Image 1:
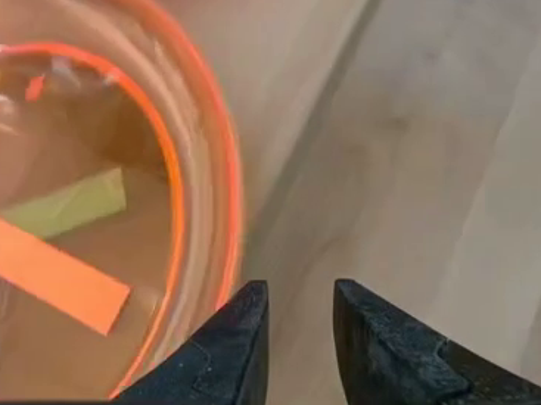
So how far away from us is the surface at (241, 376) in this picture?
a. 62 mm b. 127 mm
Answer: a
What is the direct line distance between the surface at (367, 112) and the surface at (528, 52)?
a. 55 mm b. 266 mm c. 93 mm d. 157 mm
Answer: c
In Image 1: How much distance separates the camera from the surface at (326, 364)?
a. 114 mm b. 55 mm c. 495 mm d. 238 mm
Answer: d
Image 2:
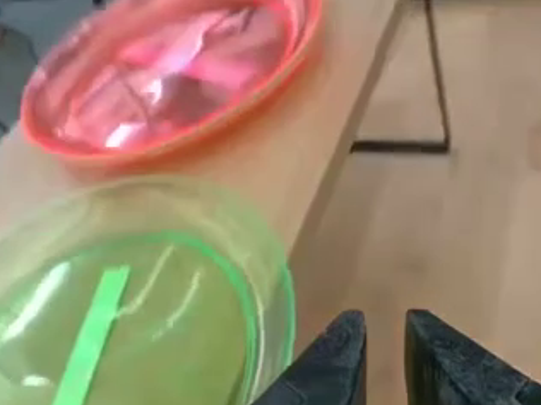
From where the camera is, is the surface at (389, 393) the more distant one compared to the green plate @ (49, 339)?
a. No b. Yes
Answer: b
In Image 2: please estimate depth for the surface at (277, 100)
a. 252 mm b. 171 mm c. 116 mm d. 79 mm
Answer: a
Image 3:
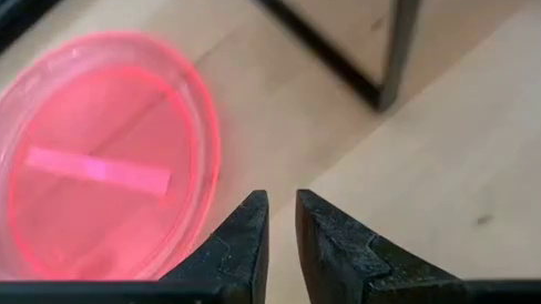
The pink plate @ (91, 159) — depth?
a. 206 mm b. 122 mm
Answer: a
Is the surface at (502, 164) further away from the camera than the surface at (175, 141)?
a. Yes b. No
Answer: b
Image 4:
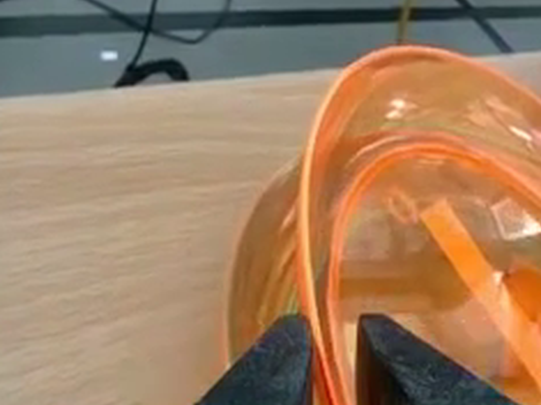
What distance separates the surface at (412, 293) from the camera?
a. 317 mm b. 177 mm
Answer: b
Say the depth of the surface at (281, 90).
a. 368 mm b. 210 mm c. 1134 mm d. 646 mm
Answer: b
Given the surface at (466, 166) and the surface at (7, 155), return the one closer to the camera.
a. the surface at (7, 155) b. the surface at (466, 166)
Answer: a
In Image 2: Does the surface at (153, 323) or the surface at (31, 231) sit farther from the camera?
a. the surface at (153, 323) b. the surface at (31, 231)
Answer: b
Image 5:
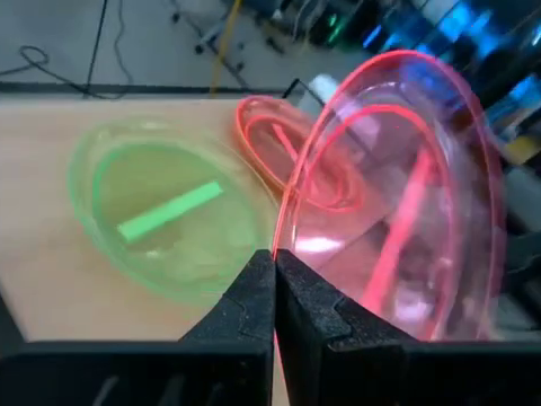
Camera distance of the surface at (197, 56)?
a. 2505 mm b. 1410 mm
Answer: a
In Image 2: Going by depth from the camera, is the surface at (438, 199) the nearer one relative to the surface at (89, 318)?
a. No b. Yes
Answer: a
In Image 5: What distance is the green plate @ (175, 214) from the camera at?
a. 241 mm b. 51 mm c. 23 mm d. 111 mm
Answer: a
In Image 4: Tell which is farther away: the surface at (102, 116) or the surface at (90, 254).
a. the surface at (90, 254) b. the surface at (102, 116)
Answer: b
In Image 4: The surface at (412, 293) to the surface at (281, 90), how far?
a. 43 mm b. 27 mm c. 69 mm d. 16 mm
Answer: c
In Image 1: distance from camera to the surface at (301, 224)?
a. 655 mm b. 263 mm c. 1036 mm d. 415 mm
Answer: b
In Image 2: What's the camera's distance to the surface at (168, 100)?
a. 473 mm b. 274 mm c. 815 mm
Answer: b
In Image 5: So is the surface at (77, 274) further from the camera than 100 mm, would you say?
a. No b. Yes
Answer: b
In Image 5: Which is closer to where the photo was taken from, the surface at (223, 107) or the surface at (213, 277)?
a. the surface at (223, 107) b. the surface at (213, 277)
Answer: b
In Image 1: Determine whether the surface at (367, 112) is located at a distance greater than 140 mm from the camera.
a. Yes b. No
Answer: a
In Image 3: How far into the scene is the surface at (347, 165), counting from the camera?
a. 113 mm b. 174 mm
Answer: b
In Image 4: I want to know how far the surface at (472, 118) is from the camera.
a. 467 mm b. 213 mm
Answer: b
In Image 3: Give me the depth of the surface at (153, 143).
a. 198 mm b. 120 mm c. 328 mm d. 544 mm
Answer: a
